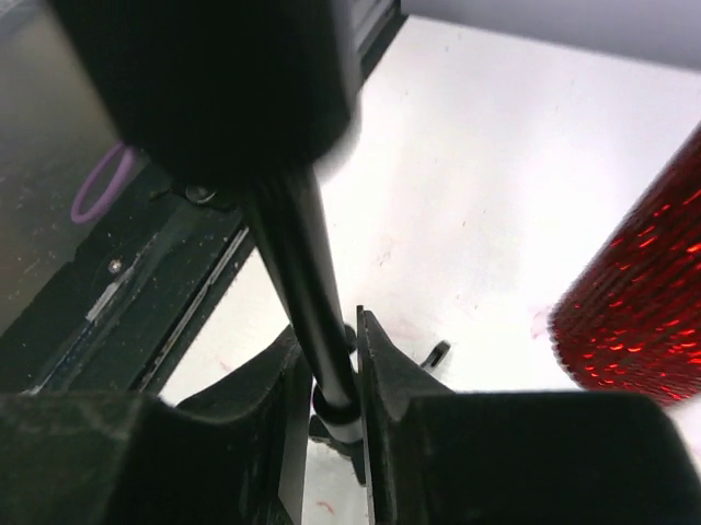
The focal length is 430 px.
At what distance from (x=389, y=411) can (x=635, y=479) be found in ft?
0.123

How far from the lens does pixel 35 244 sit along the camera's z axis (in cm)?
38.8

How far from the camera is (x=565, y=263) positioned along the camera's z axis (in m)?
0.341

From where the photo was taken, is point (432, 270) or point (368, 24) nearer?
point (432, 270)

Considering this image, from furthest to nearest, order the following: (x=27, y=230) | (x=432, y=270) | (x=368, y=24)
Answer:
(x=368, y=24) > (x=27, y=230) > (x=432, y=270)

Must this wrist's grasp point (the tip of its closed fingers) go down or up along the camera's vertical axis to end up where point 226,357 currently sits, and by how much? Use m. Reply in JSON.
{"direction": "down", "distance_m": 0.050}

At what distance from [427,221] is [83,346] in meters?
0.297

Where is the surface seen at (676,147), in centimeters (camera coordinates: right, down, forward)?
(29.8, -10.9, 39.2)

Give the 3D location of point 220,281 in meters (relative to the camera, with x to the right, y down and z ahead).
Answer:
(-0.111, 0.014, 0.359)

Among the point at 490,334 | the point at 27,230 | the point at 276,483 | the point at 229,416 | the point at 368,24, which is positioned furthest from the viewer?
the point at 368,24

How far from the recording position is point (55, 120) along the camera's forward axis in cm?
47.4

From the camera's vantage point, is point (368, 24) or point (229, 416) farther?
point (368, 24)

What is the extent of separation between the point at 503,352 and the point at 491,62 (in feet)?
1.092

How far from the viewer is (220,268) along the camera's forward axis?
1.205ft

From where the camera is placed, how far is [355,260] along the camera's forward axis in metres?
0.357

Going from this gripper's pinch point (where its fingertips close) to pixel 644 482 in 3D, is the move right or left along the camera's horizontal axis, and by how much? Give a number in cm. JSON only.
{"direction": "right", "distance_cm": 2.7}

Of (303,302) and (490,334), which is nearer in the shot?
(303,302)

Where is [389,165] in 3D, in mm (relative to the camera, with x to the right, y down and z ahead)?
(34, -94, 407)

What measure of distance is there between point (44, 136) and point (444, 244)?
442 mm

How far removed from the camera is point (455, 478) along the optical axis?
0.110 ft

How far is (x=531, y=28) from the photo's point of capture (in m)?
0.523

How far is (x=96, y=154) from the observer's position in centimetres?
44.0

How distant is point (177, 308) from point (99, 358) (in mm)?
68

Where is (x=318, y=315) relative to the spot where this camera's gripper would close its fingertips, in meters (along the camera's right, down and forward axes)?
(-0.001, -0.009, -0.061)

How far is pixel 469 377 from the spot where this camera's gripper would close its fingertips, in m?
0.186

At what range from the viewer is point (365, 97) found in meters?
0.458

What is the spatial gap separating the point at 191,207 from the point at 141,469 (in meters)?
0.387
